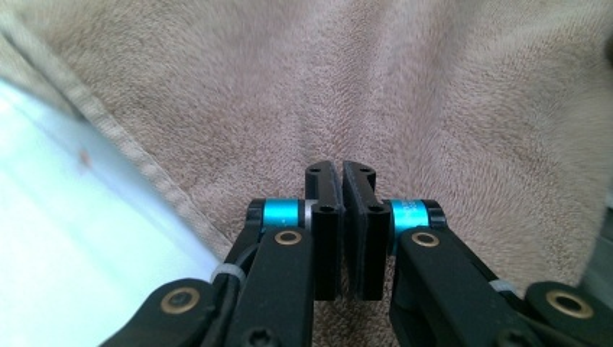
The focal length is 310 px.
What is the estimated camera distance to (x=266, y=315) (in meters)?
0.051

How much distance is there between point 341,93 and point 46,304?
5.38 inches

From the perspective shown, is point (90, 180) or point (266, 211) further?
point (90, 180)

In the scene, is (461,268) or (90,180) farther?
(90,180)

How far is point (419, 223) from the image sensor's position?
0.263 ft

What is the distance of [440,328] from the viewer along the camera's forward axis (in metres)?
0.054

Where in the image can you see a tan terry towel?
(405, 87)

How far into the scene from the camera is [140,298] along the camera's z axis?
0.326ft

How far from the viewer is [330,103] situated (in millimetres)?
144

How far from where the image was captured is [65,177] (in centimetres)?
12.3

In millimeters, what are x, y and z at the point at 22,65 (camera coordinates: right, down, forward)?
(-130, -49, 143)

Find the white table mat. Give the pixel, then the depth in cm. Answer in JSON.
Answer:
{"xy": [64, 239], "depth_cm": 11.0}

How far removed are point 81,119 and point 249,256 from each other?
0.106 m

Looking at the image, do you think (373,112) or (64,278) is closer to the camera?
(64,278)

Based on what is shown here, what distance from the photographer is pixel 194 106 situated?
0.429 ft

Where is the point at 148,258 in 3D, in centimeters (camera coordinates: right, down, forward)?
(-5.4, 2.9, 10.7)

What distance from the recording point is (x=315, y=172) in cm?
9.6

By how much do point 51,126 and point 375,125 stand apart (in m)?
0.144

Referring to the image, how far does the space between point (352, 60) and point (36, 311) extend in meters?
0.163
